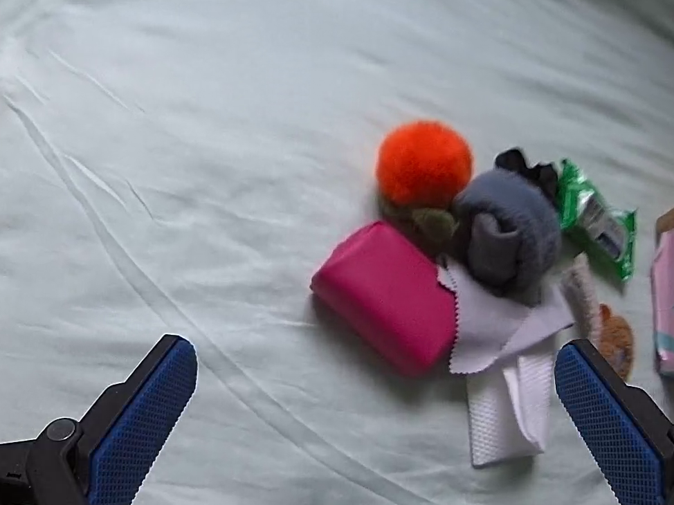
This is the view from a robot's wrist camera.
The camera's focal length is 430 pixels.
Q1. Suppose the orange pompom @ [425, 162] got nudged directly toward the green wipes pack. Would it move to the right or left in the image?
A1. Right

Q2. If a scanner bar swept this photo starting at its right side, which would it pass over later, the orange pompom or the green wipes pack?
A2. The orange pompom

